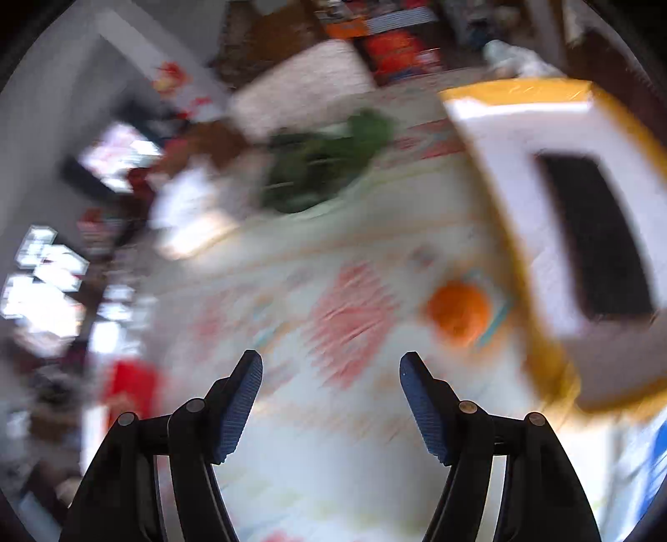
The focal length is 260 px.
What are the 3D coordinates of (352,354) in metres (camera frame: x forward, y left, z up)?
(0.177, -0.016, -0.047)

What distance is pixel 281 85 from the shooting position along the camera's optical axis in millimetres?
573

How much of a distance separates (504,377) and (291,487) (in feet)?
0.541

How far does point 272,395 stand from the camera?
19.5 centimetres

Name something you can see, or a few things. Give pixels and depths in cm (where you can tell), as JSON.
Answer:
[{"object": "loose orange", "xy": [458, 313]}, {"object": "yellow box", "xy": [541, 355], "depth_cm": 10.8}, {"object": "dark phone", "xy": [595, 234]}]

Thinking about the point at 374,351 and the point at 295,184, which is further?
the point at 295,184

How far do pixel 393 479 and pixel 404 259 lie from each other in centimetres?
15.6

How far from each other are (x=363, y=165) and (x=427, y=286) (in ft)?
0.421

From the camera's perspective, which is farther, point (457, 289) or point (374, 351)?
point (374, 351)

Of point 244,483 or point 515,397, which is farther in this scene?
point 244,483

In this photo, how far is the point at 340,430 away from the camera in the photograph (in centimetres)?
15.4

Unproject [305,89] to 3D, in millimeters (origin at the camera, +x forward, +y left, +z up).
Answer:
(579, 70, 577)

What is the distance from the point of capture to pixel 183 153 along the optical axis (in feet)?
2.461

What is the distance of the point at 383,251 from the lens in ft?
0.668

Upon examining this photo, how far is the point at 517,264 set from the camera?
0.455 feet

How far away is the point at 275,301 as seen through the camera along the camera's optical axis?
24.3 cm

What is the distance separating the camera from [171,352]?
315mm

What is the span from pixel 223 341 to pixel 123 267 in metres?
0.873
